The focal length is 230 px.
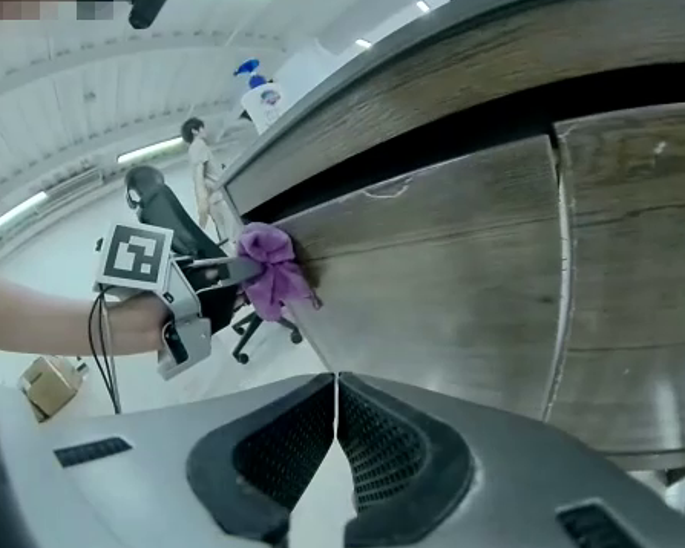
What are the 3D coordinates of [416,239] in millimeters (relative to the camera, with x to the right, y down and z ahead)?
(66, -31, 202)

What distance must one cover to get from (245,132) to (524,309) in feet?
19.150

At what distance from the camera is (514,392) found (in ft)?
0.769

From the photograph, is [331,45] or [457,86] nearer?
[457,86]

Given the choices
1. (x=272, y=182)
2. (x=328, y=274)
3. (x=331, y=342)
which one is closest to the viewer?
(x=272, y=182)

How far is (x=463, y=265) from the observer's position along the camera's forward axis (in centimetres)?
19.0

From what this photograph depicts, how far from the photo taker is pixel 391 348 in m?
0.313

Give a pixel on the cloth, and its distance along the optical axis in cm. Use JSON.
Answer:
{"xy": [273, 270], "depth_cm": 30.5}

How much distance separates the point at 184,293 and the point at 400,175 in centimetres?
22.7

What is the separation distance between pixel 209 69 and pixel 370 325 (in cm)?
394.4

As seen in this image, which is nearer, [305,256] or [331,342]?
[305,256]

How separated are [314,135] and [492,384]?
34.4 centimetres

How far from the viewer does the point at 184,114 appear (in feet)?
9.410

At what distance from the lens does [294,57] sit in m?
2.548

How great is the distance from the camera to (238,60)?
2348 millimetres

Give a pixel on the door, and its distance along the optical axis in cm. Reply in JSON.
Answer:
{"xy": [457, 270], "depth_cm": 19.6}

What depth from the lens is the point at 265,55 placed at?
2416 millimetres

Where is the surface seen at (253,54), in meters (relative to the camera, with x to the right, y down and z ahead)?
(-1.197, -3.008, 2.274)

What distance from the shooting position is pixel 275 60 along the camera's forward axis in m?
2.572
